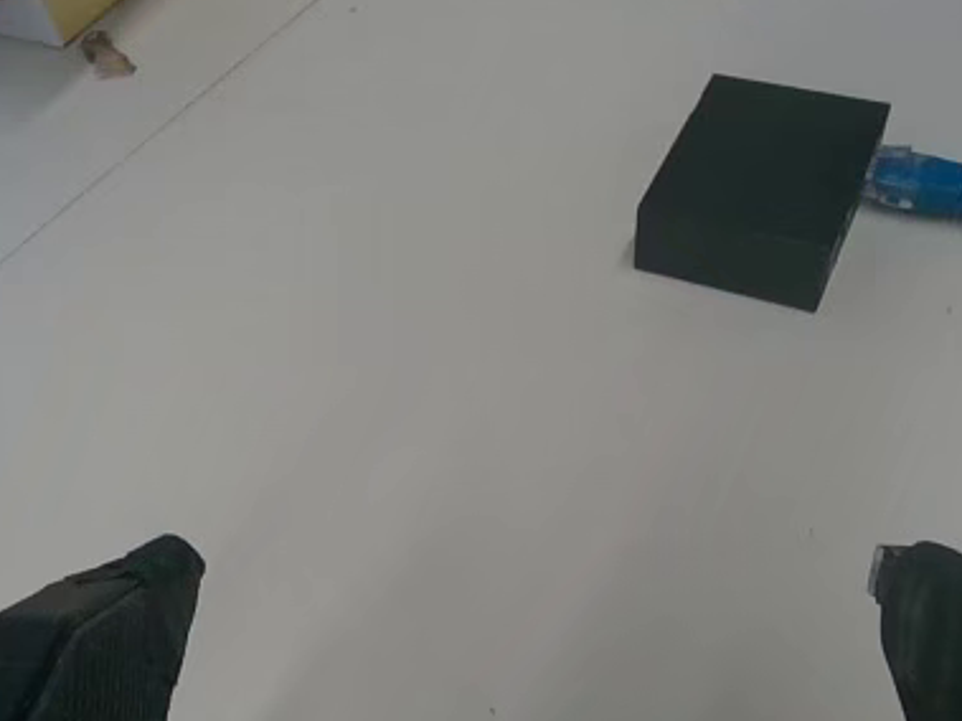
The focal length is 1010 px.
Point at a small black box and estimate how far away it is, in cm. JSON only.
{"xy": [750, 201], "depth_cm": 22.5}
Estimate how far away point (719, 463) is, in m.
0.207
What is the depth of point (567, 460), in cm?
21.2
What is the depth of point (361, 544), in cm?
20.6
